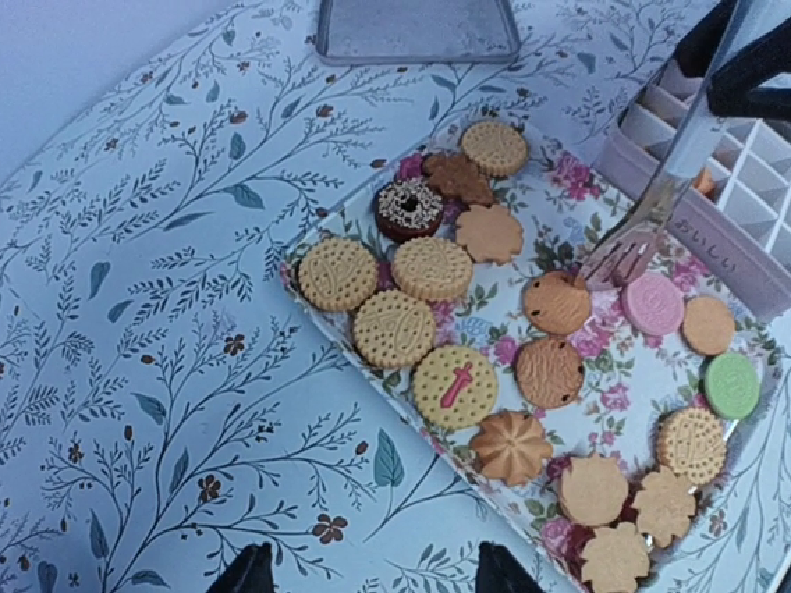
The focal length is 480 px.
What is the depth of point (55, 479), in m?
0.267
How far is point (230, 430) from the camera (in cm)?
27.1
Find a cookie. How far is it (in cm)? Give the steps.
Pixel: (436, 269)
Edge pixels: (392, 270), (472, 270)
Size in the image = 472 − 392 = 80 px
Actual size ≈ 4.8 cm
Depth = focal length × actual size ÷ size in the image = 480 × 4.8 ÷ 80 = 28.8 cm
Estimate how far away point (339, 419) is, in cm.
26.9
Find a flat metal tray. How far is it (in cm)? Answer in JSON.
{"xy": [417, 28], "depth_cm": 38.3}
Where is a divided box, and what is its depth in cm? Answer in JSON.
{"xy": [712, 244], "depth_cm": 25.6}
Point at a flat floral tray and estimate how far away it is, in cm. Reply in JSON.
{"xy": [624, 394], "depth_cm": 25.5}
